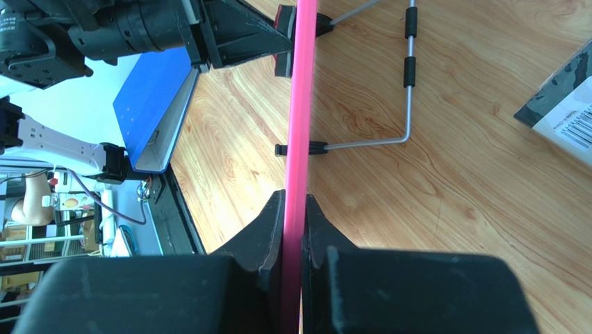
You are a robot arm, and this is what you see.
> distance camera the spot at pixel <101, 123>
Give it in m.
0.895 m
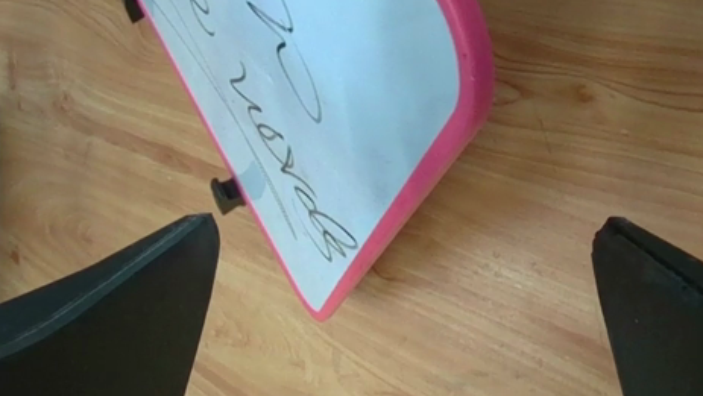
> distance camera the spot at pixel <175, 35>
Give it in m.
0.376 m
